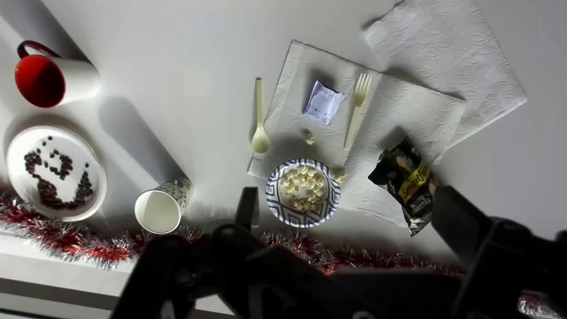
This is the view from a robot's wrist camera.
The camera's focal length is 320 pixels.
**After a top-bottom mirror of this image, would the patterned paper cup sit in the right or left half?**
left

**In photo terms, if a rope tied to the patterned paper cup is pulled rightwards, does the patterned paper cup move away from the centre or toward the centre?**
toward the centre

